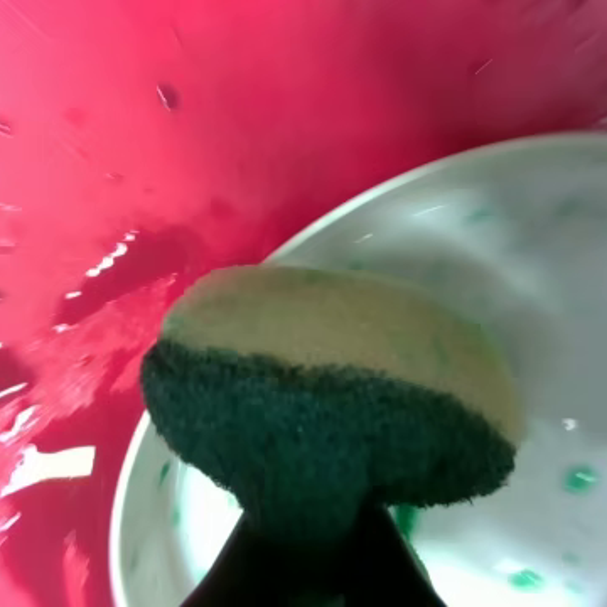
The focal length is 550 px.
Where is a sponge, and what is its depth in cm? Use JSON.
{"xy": [327, 388], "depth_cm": 7.3}
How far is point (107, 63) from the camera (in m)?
0.099
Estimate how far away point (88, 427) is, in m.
0.125
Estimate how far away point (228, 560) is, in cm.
6.4
